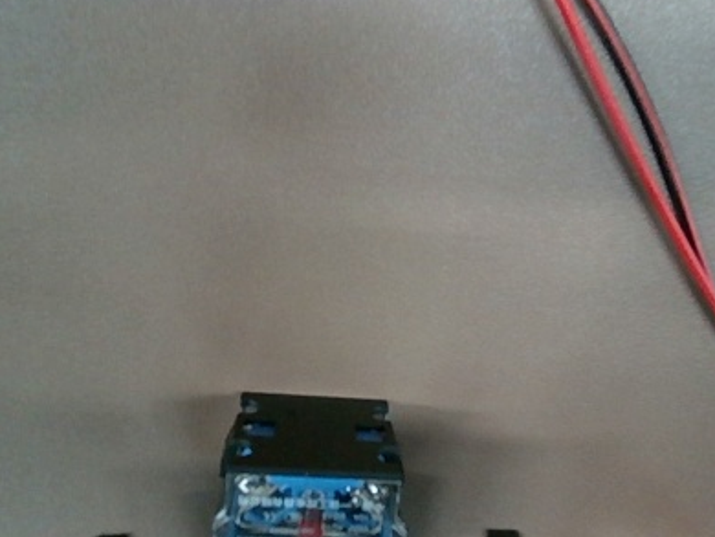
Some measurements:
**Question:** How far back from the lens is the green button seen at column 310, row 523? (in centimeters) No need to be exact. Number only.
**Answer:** 13

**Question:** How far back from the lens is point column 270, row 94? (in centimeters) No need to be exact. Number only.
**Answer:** 13

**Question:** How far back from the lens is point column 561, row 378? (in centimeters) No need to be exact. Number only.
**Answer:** 16

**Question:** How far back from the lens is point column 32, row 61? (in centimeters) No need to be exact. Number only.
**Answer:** 13

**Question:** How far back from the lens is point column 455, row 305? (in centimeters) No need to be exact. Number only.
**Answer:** 15

